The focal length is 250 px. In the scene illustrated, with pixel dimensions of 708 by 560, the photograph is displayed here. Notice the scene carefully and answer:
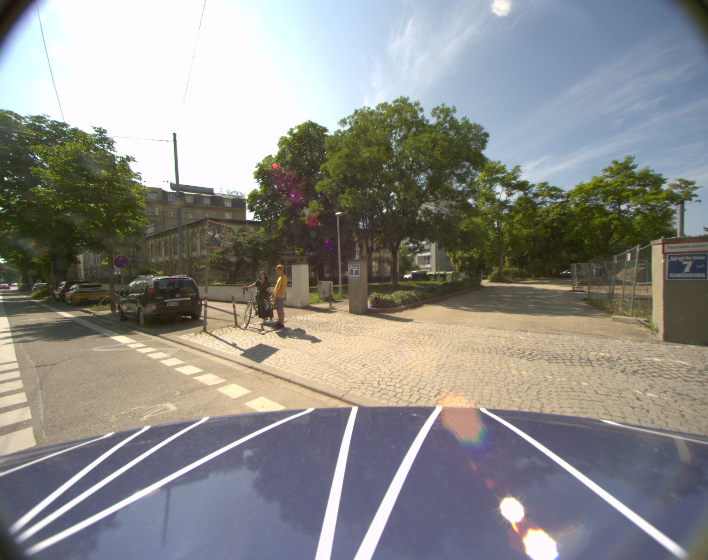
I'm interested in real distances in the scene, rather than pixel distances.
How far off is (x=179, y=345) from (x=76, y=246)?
23.9 m

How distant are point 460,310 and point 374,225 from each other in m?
8.49

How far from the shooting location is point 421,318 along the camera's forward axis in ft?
27.5

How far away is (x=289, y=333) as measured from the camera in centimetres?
702

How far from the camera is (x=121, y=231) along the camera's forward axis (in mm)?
13182

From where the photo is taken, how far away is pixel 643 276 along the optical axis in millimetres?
6024

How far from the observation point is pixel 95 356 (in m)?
5.47

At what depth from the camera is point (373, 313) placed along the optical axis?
8.92 metres

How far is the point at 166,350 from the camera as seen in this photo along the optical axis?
611 centimetres

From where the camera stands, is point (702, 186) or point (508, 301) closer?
point (508, 301)

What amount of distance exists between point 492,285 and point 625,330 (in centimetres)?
2178

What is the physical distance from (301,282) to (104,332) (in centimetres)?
672

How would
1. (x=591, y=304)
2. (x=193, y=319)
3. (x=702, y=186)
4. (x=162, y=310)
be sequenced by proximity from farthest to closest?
(x=702, y=186), (x=591, y=304), (x=193, y=319), (x=162, y=310)

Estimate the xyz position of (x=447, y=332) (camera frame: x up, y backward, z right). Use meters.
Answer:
(-1.32, -6.54, 2.41)

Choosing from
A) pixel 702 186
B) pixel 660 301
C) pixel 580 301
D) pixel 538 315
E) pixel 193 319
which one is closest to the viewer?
pixel 660 301

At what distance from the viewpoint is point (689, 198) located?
2011 cm

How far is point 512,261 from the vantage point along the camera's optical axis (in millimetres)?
41384

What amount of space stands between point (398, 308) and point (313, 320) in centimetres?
321

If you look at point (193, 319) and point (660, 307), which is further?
point (193, 319)

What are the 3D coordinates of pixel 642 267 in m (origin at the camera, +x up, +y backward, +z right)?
(0.38, -6.24, 7.21)

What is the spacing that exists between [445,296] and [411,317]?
6170 mm

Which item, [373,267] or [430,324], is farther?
[373,267]

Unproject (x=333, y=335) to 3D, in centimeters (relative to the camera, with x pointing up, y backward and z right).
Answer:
(-144, -677, -60)
